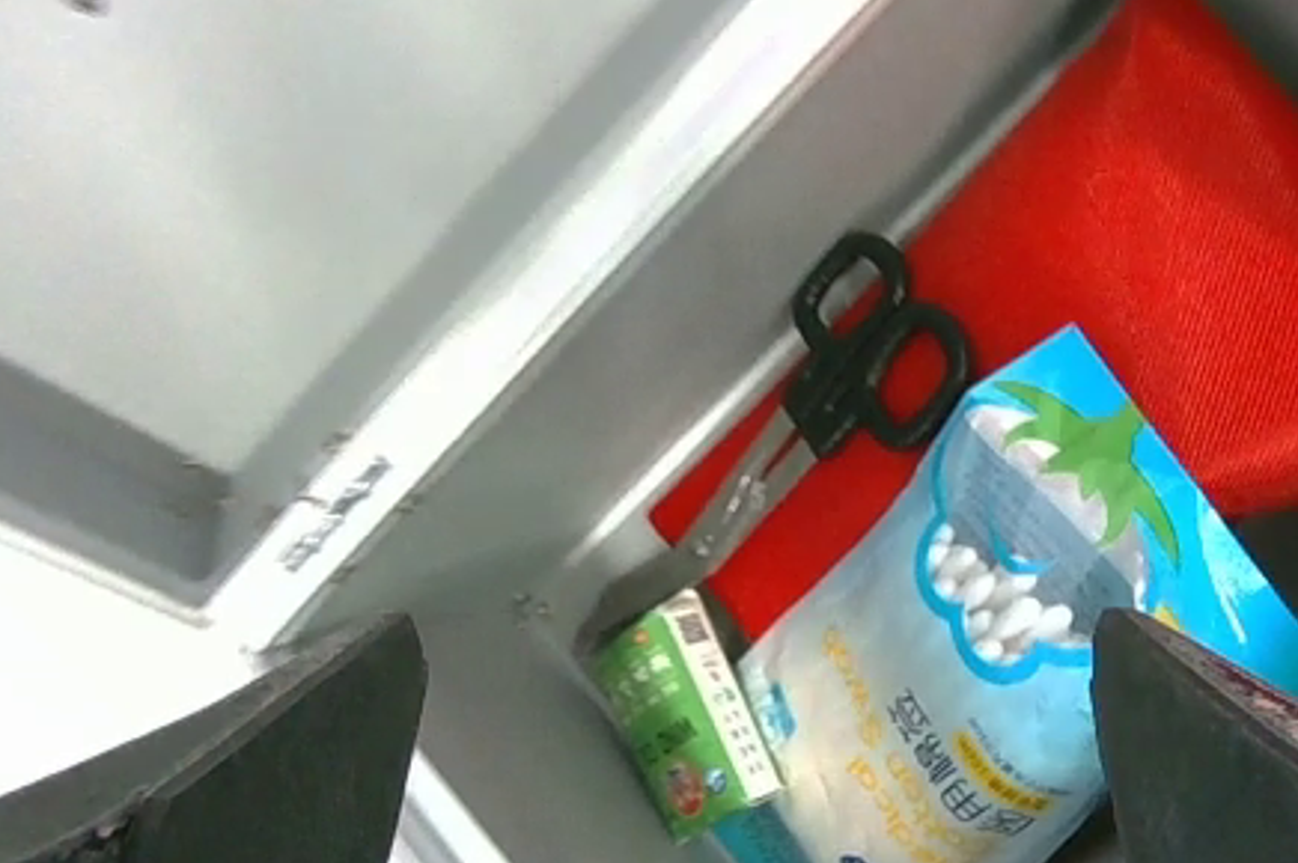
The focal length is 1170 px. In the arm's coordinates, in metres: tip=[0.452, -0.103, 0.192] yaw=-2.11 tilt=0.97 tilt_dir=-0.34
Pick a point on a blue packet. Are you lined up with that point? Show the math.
Blue packet: pixel (918, 694)
Going straight down, the gripper lands at: (898, 603)
Error right in the image ≈ 0.004 m
Error up in the image ≈ -0.020 m
Image right, in the arm's axes = (cos(yaw), sin(yaw)) = (cos(-2.11), sin(-2.11)) = (-0.513, -0.858)
Image up, in the arm's axes = (-sin(yaw), cos(yaw)) = (0.858, -0.513)
Move = error right * image right + error up * image up = 0.004 * (-0.513, -0.858) + (-0.020) * (0.858, -0.513) = (-0.019, 0.007) m
Target = tip + move = (0.452, -0.103) + (-0.019, 0.007) = (0.433, -0.096) m
Length of the move = sqrt((-0.019)^2 + 0.007^2) = 0.02025 m
Lined up (within 0.02 m)? 0.02025 >= 0.02, so no
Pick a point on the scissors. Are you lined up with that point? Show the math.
Scissors: pixel (832, 397)
Going straight down, the gripper lands at: (898, 603)
Error right in the image ≈ -0.019 m
Error up in the image ≈ 0.049 m
Image right, in the arm's axes = (cos(yaw), sin(yaw)) = (cos(-2.11), sin(-2.11)) = (-0.513, -0.858)
Image up, in the arm's axes = (-sin(yaw), cos(yaw)) = (0.858, -0.513)
Move = error right * image right + error up * image up = -0.019 * (-0.513, -0.858) + 0.049 * (0.858, -0.513) = (0.052, -0.009) m
Target = tip + move = (0.452, -0.103) + (0.052, -0.009) = (0.504, -0.112) m
Length of the move = sqrt(0.052^2 + (-0.009)^2) = 0.053 m
Lined up (within 0.02 m)? 0.053 >= 0.02, so no
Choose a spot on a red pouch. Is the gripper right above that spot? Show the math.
Red pouch: pixel (1171, 212)
Going straight down, the gripper lands at: (898, 603)
Error right in the image ≈ 0.059 m
Error up in the image ≈ 0.082 m
Image right, in the arm's axes = (cos(yaw), sin(yaw)) = (cos(-2.11), sin(-2.11)) = (-0.513, -0.858)
Image up, in the arm's axes = (-sin(yaw), cos(yaw)) = (0.858, -0.513)
Move = error right * image right + error up * image up = 0.059 * (-0.513, -0.858) + 0.082 * (0.858, -0.513) = (0.040, -0.093) m
Target = tip + move = (0.452, -0.103) + (0.040, -0.093) = (0.492, -0.196) m
Length of the move = sqrt(0.040^2 + (-0.093)^2) = 0.101 m
Lined up (within 0.02 m)? 0.101 >= 0.02, so no
